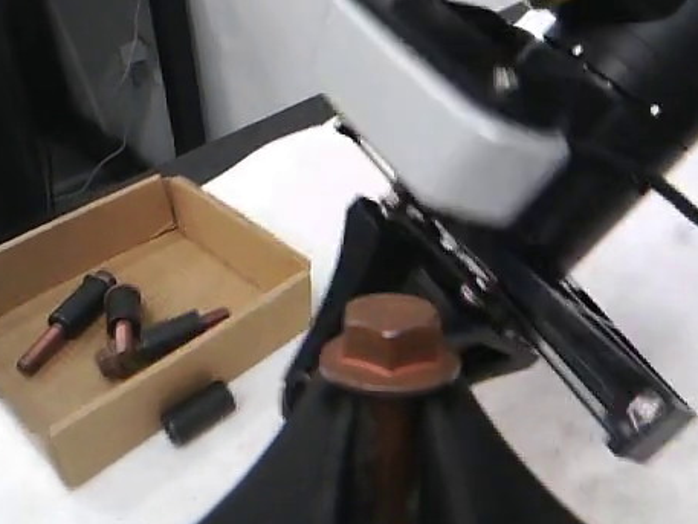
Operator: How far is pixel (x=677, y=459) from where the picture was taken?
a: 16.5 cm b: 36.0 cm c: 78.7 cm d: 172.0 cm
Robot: b: 36.0 cm
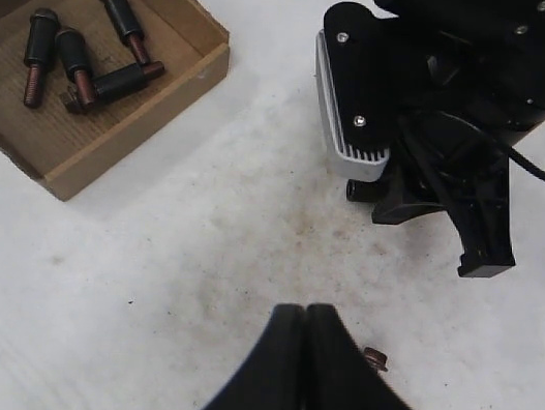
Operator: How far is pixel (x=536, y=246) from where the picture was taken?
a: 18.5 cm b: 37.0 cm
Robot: b: 37.0 cm
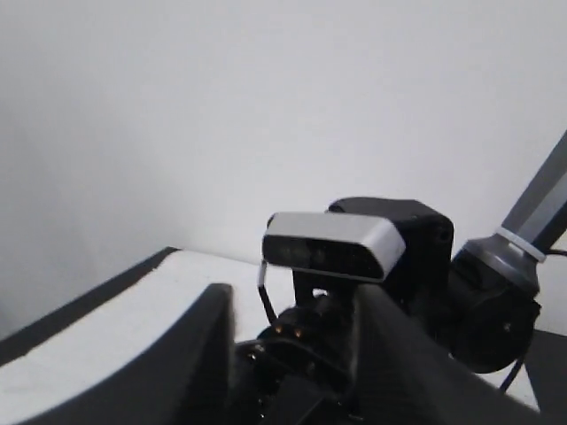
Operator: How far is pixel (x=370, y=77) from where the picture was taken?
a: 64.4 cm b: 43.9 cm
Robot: a: 64.4 cm
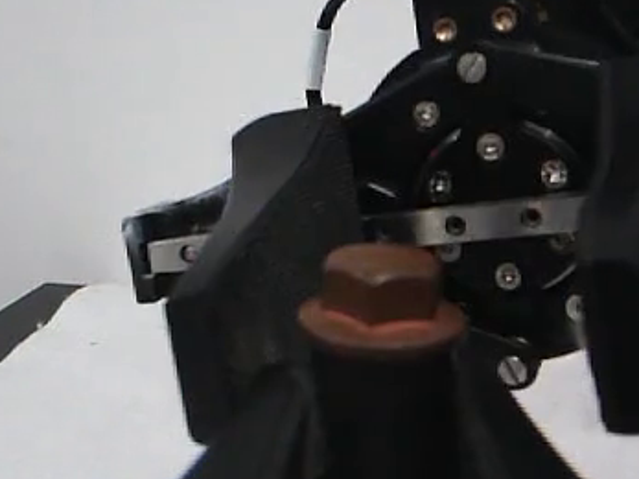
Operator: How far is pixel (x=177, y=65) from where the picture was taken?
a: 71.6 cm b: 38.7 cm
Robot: a: 71.6 cm
